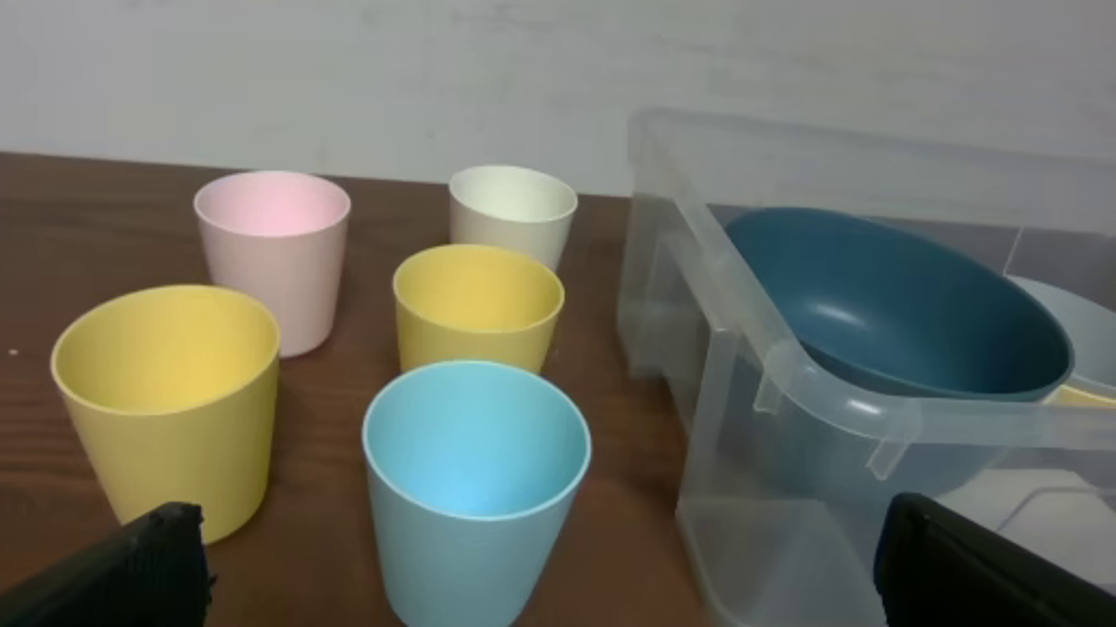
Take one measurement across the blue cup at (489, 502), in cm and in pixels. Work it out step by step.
True size: about 6.2 cm
Opposite edges: (370, 502), (569, 502)
Apparent size = 569 - 370 = 199 px
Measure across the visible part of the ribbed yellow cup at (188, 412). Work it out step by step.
True size: about 6.9 cm
Opposite edges: (65, 400), (270, 420)
Apparent size = sqrt((270 - 65)^2 + (420 - 400)^2) = 206 px
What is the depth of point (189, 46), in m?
0.528
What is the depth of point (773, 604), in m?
0.256
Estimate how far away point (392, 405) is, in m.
0.250
